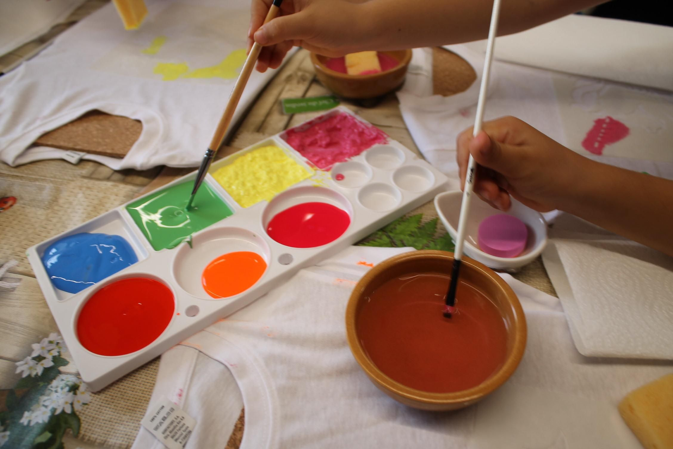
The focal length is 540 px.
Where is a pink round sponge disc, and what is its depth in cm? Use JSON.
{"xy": [502, 236], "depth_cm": 42.7}
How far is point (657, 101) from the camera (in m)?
0.583
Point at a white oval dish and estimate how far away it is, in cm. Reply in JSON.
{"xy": [484, 212], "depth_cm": 46.2}
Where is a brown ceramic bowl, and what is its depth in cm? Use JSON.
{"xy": [467, 275], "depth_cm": 37.8}
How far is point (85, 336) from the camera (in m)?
0.394
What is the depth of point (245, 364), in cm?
37.7
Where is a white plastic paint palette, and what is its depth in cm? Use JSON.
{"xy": [239, 232], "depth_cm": 46.5}
